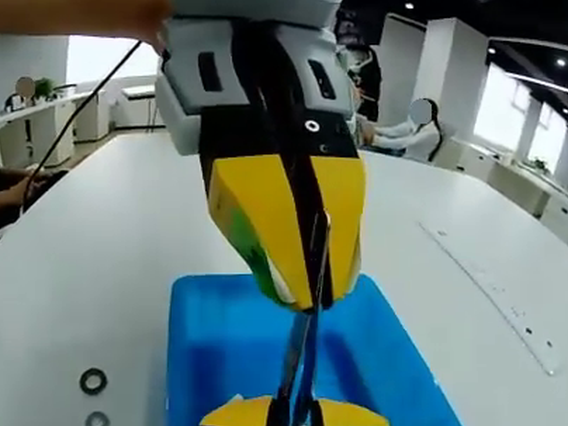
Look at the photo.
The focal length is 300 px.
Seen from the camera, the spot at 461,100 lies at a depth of 139.1 inches.
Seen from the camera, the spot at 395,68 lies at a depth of 159.0 inches.
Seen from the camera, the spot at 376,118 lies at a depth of 100.6 inches.
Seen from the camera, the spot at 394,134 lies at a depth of 84.3 inches.
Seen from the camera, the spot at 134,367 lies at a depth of 5.8 inches.
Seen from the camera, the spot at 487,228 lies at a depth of 18.6 inches.
